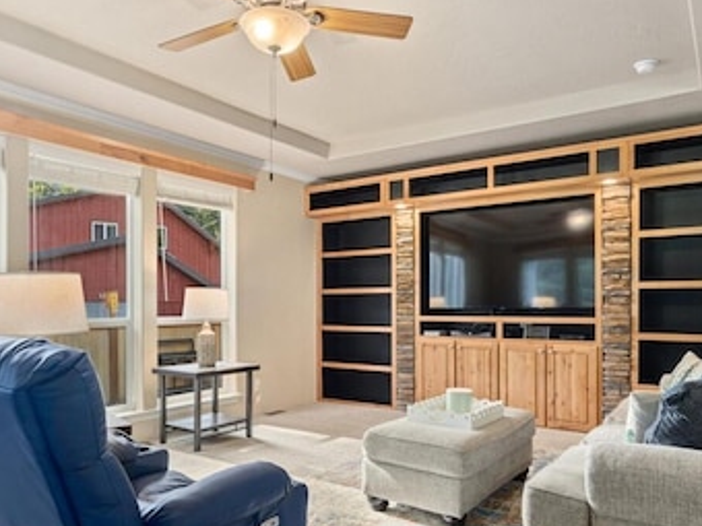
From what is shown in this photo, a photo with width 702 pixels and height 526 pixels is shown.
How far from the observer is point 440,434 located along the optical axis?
2.83m

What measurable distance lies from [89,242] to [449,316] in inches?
124

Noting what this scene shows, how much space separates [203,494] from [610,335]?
3.90 m

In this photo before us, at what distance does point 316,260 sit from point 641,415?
14.4 ft

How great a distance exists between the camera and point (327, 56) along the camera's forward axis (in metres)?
3.69

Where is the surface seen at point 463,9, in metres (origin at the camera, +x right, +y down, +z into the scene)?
(0.56, -1.27, 3.06)

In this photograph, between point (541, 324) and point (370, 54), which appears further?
point (541, 324)

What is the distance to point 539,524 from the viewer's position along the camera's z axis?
1.96 m

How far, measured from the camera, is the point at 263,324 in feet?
18.5

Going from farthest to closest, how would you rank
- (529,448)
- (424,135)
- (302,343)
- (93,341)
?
1. (302,343)
2. (424,135)
3. (93,341)
4. (529,448)

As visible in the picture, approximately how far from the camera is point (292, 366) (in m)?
5.94

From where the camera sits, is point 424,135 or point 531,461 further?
point 424,135

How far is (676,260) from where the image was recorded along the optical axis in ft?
15.3

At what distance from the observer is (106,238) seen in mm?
4433

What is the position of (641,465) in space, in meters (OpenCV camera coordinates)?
(0.90, 0.63, 1.79)

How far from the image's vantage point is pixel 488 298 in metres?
5.34

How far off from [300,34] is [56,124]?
87.3 inches

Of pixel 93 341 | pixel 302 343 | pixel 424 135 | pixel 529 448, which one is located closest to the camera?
pixel 529 448

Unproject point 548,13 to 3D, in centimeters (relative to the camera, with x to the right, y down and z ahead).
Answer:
(100, -126, 310)

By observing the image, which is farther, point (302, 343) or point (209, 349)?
point (302, 343)

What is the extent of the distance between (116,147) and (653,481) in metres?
3.96

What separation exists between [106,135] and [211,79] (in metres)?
0.97

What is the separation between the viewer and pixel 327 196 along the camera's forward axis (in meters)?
6.22
